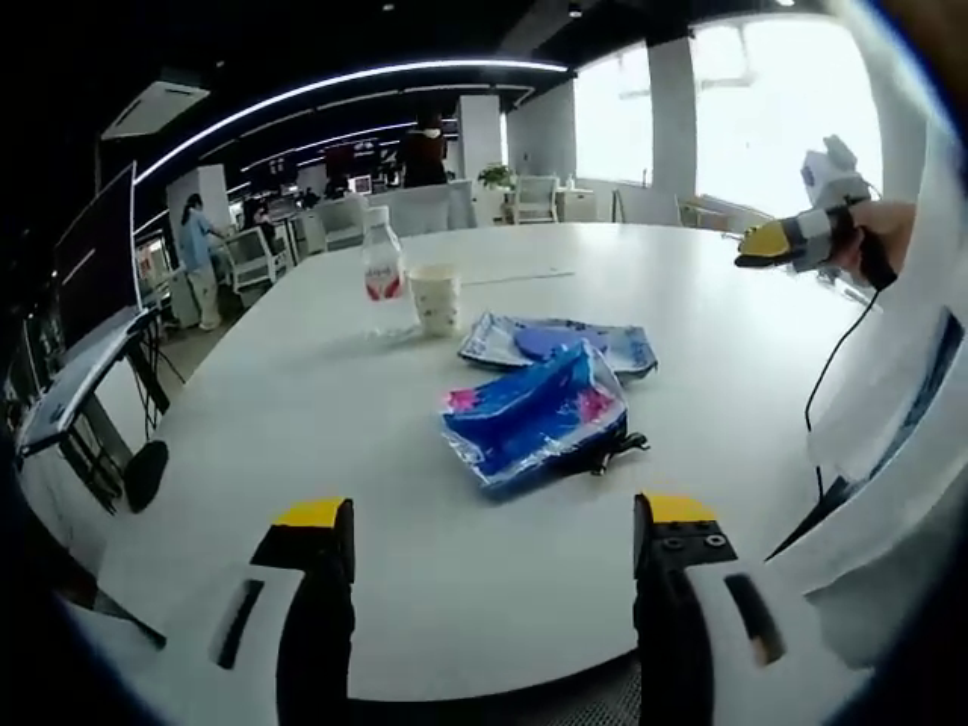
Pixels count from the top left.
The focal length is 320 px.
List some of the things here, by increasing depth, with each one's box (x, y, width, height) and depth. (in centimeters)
- black clip: [591, 433, 59, 43], 22.9 cm
- blue plastic package: [442, 340, 186, 158], 23.6 cm
- blue plastic package: [458, 312, 200, 66], 37.6 cm
- paper cup: [408, 265, 52, 72], 37.7 cm
- clear plastic bottle: [361, 206, 55, 131], 38.9 cm
- white office chair: [387, 185, 64, 52], 121.9 cm
- white office chair: [448, 180, 30, 50], 126.8 cm
- white office chair: [222, 227, 65, 66], 216.5 cm
- white office chair: [313, 194, 55, 57], 247.6 cm
- white office chair: [613, 188, 69, 39], 268.8 cm
- black monitor: [349, 175, 23, 20], 292.6 cm
- white office chair: [513, 175, 45, 49], 312.1 cm
- green potted plant: [478, 163, 33, 26], 336.1 cm

